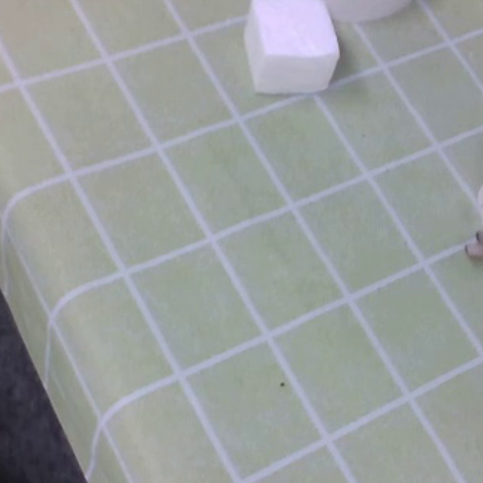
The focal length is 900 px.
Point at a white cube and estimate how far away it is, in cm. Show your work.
Location: (291, 43)
Opposite edges: (245, 44), (337, 44)
Apparent size = 337 - 245 = 92 px
Actual size ≈ 4.0 cm
Distance from the camera = focal length × actual size / apparent size = 900 × 4.0 / 92 = 39.1 cm
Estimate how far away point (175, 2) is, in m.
0.41
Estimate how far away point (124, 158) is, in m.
0.37
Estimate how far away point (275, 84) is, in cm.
39.3
